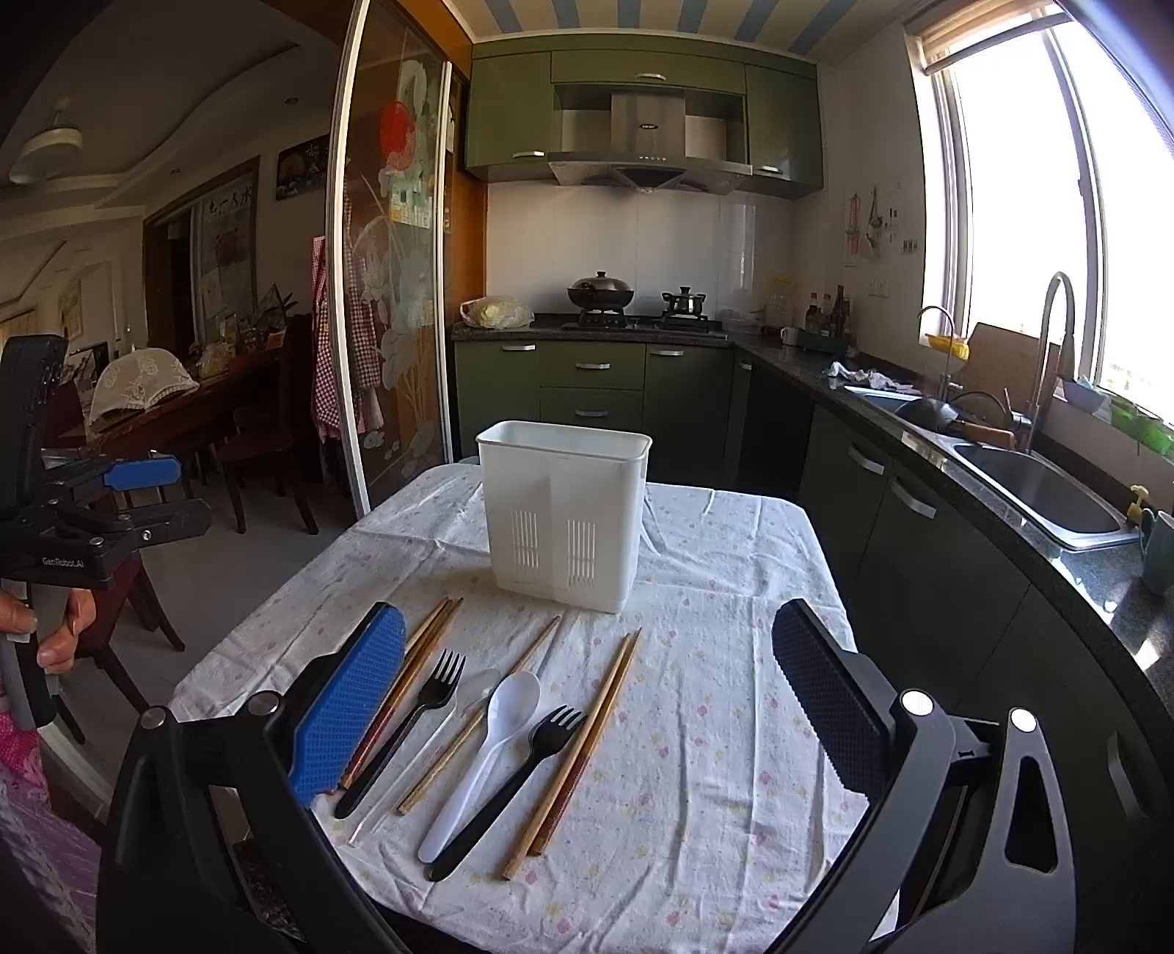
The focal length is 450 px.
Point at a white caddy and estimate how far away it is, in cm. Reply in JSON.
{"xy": [564, 505], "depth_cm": 37.8}
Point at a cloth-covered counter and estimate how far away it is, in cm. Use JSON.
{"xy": [734, 733], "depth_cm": 28.7}
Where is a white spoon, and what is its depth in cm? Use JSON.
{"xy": [484, 748], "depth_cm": 27.5}
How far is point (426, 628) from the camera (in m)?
0.387
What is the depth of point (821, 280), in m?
1.881
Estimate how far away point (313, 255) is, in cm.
125.2
